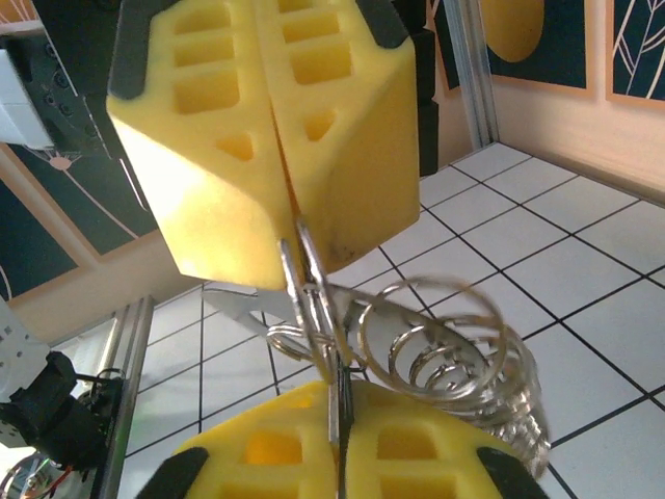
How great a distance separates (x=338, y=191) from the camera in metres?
0.058

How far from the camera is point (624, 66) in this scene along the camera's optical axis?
0.474 metres

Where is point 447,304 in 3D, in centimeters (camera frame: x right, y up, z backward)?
(13.7, -6.0, -48.8)

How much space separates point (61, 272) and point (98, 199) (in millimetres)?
160

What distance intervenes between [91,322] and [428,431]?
859 millimetres

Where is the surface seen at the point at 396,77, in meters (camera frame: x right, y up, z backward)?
(0.010, 0.028, -0.064)

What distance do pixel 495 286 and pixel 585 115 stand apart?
290 millimetres

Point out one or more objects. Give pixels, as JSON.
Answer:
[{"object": "keyring", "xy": [488, 395]}]

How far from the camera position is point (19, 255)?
27.36 inches

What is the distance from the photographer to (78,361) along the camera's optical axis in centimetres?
69.0

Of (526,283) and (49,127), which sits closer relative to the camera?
(49,127)

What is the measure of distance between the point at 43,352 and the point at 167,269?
338 millimetres

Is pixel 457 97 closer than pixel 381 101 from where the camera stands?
No

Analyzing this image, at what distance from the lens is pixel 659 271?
1.355 ft

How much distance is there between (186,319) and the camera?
0.673 metres

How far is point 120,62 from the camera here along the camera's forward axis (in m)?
0.070

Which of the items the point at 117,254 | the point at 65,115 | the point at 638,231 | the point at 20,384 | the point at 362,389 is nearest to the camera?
the point at 362,389

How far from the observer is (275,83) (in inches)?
2.52
